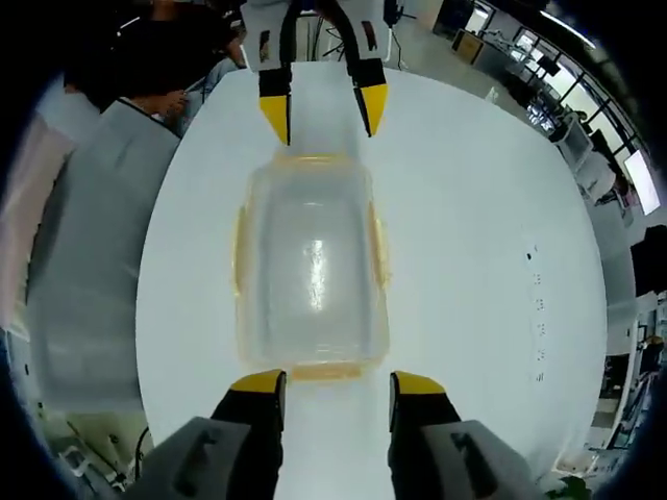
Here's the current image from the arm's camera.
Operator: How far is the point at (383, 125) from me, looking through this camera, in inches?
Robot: It's about 11.5 in away.
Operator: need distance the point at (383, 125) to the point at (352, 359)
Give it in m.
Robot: Looks like 0.337 m.
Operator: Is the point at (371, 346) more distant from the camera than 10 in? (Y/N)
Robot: N.
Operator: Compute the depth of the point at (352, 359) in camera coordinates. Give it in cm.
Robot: I'd say 20.8 cm.
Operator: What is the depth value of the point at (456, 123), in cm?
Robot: That's 32.1 cm.
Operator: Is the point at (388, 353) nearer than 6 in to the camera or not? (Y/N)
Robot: N.
